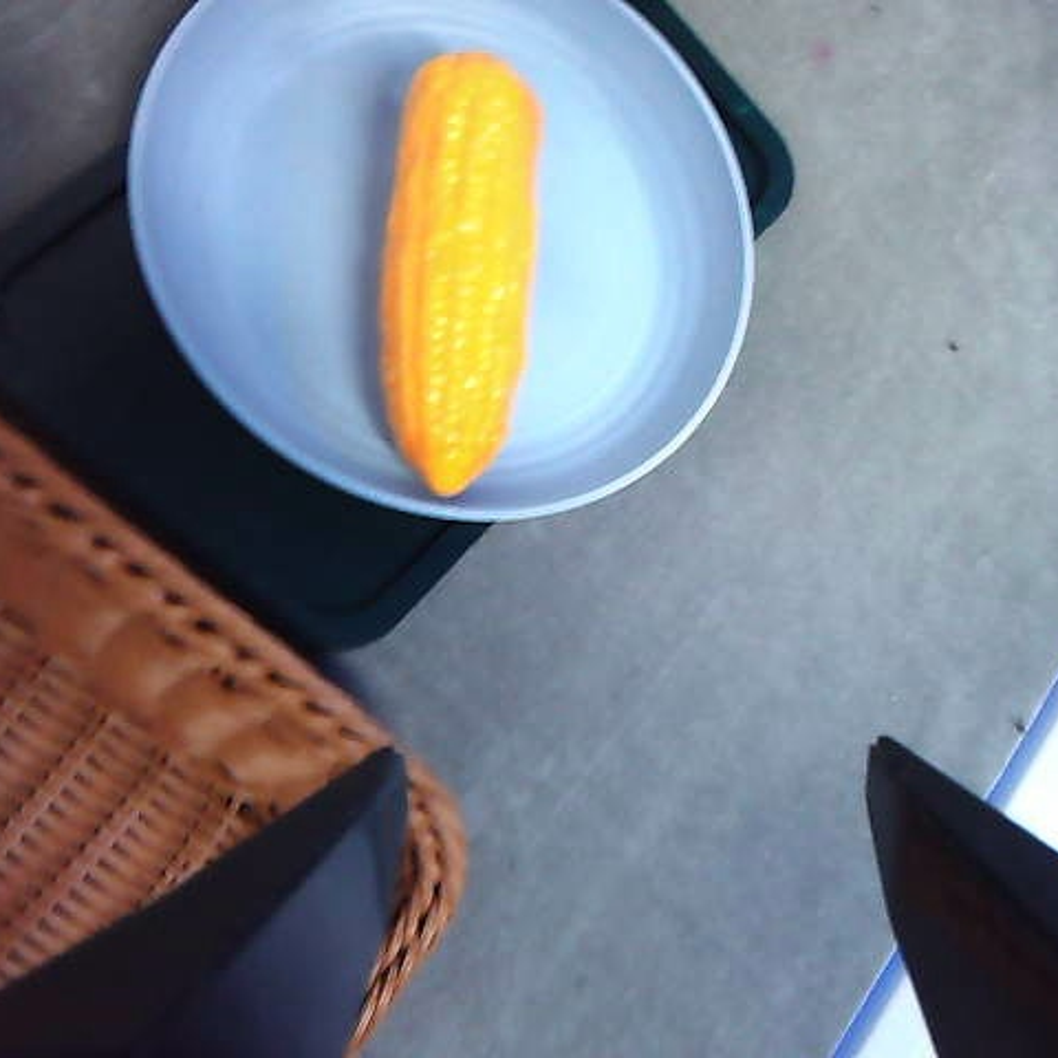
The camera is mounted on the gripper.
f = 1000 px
Question: How wide is the corn, for grasping purposes?
Answer: around 4.6 cm

Question: Is the plate or the corn the nearer one?
Answer: the corn

Question: Along its longest axis, how long is the corn?
Answer: around 14.4 cm

